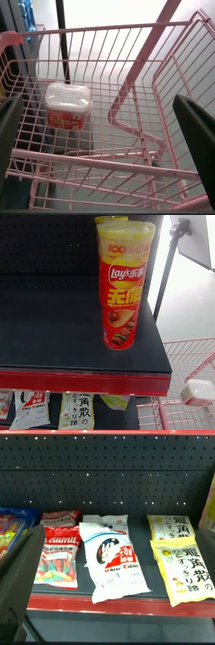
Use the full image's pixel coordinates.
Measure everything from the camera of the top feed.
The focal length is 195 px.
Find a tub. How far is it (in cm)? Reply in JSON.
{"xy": [67, 107], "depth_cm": 36.1}
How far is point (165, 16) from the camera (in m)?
0.458
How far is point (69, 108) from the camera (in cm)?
36.2
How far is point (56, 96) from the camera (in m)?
0.369
